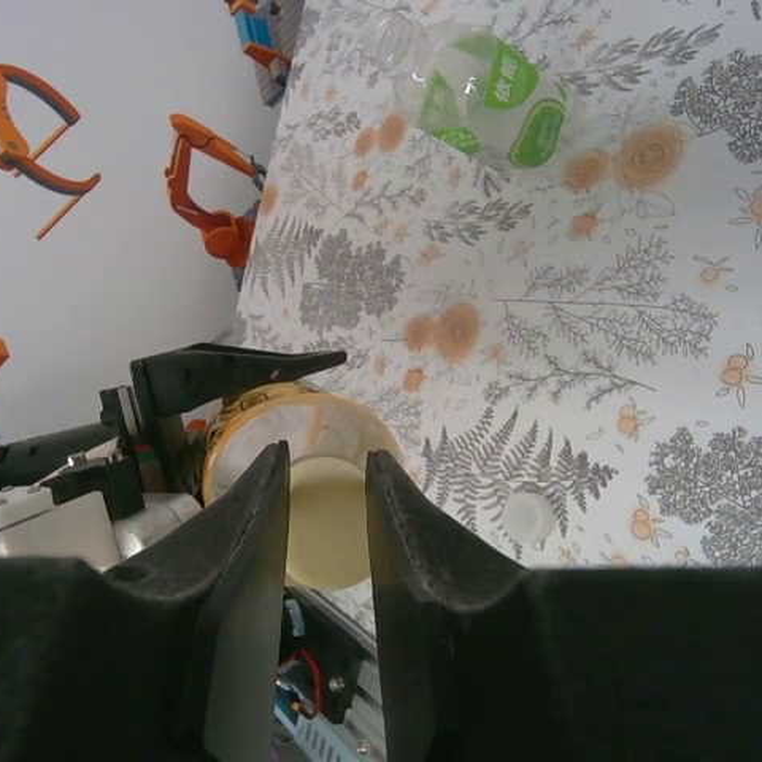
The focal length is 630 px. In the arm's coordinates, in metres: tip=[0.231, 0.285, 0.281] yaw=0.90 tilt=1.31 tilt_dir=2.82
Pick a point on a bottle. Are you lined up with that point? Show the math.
Bottle: at (467, 88)
Going straight down, the gripper lands at: (327, 458)
Offset right in the image ≈ -0.077 m (measured in the arm's xy plane; from this camera angle, the point appears right of the landing spot)
Offset up in the image ≈ 0.238 m
Image right, in the arm's axes = (cos(yaw), sin(yaw)) = (cos(0.90), sin(0.90)) = (0.622, 0.783)
Image up, in the arm's axes = (-sin(yaw), cos(yaw)) = (-0.783, 0.622)
Move = offset right · image right + offset up · image up = -0.077 · (0.622, 0.783) + 0.238 · (-0.783, 0.622) = (-0.234, 0.088) m
Goal = tip + move = (0.231, 0.285) + (-0.234, 0.088) = (-0.003, 0.373) m
Distance to move = √((-0.234)² + 0.088²) = 0.250 m
Lined up (within 0.02 m)? 0.250 ≥ 0.02, so no
